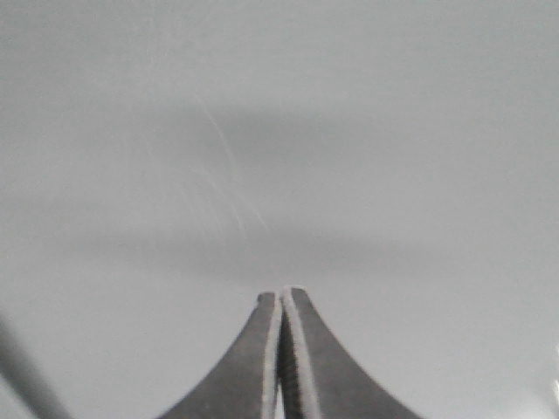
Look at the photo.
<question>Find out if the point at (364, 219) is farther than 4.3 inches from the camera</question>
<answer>yes</answer>
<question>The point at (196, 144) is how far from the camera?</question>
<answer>about 9.3 inches</answer>
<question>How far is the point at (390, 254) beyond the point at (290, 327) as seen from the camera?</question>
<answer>about 6.7 inches</answer>
